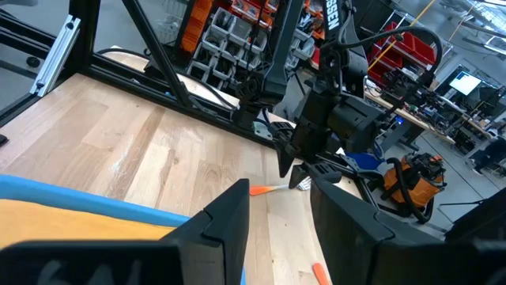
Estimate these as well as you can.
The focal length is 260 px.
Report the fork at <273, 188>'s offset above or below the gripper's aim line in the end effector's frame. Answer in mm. 216mm down.
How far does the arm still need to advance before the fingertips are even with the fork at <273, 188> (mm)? 362mm.
